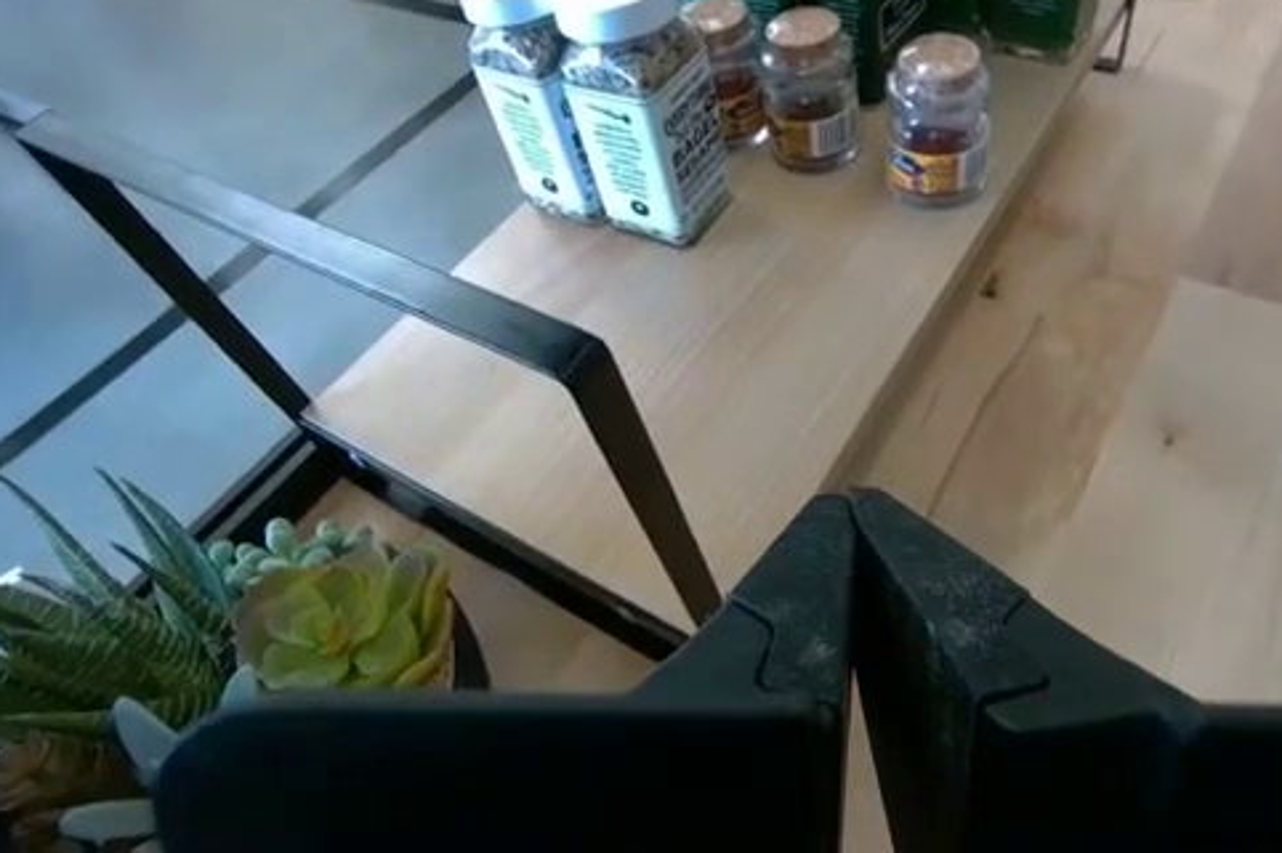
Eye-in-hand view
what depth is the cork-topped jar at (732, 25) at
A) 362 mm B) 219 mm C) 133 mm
A
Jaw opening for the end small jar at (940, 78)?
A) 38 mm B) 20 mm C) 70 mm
A
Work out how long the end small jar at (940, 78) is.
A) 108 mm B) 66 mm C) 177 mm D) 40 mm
B
